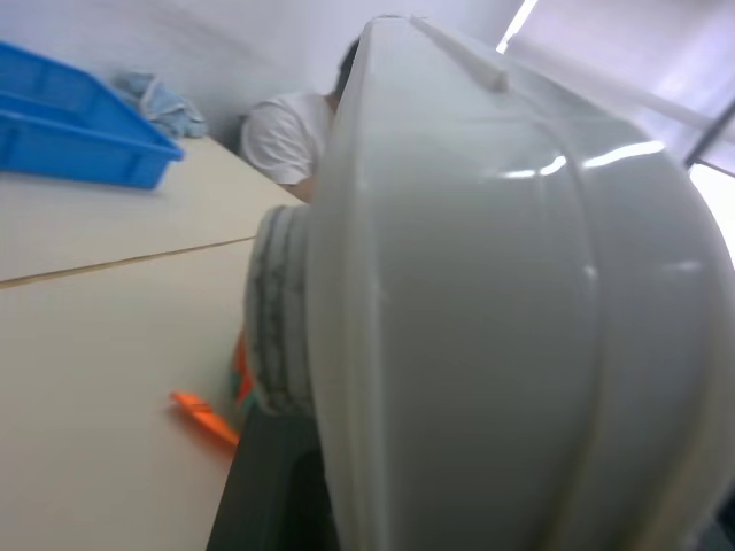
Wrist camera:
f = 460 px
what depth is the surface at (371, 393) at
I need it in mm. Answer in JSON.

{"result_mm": 50}

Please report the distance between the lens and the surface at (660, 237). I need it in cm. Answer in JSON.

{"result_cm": 5.3}

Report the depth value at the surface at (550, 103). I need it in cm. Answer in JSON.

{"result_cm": 6.9}

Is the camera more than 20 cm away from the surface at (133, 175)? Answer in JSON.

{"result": true}

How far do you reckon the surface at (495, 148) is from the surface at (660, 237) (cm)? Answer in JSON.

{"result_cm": 2.3}

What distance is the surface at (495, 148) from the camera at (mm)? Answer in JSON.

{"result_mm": 60}

